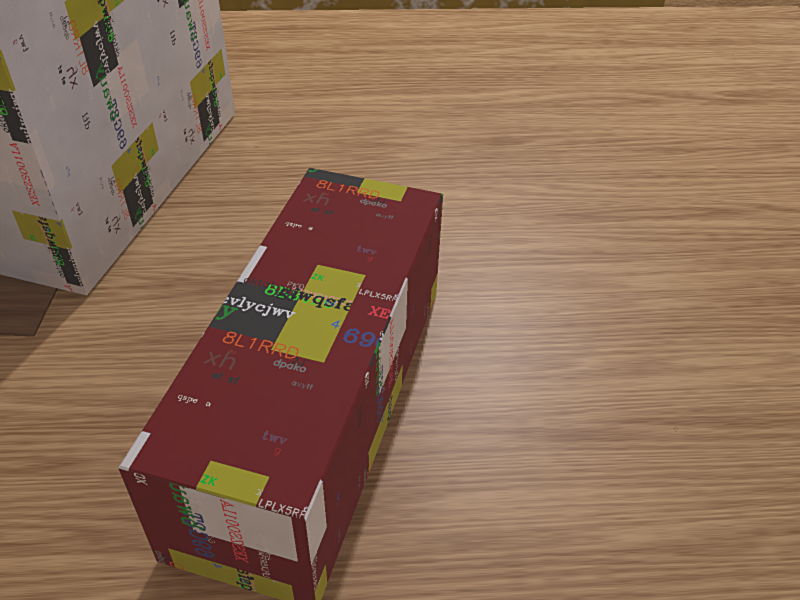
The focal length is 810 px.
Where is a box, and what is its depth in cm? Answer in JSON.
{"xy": [290, 390], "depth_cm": 31.9}
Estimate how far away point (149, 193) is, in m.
0.495
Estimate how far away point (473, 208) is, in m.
0.518
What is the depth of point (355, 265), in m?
0.370
